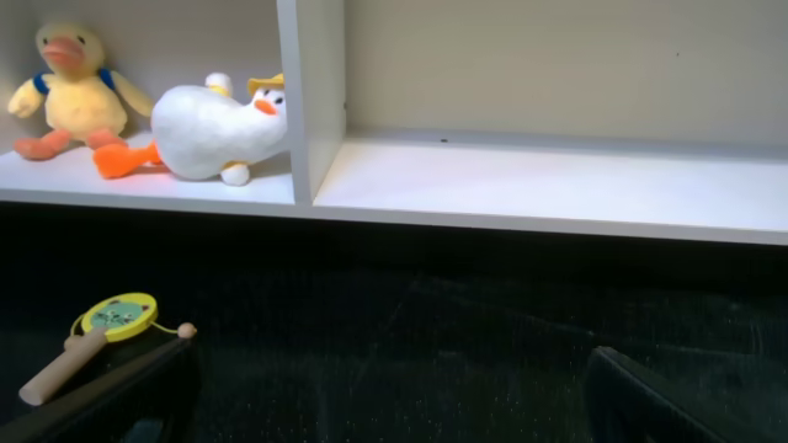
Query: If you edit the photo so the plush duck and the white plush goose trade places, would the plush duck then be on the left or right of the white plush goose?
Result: right
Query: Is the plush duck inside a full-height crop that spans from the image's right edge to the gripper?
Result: no
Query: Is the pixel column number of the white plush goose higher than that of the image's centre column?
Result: no
